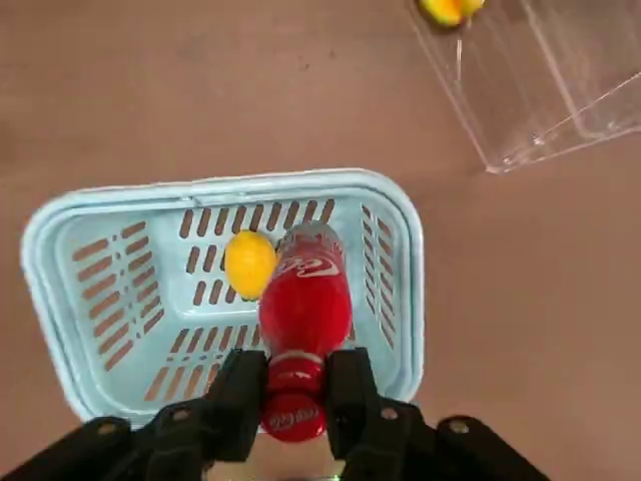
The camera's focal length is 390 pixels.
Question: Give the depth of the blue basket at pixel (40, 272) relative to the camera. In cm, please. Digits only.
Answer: 31

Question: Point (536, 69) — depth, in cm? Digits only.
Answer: 44

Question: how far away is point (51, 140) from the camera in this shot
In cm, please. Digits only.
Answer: 45

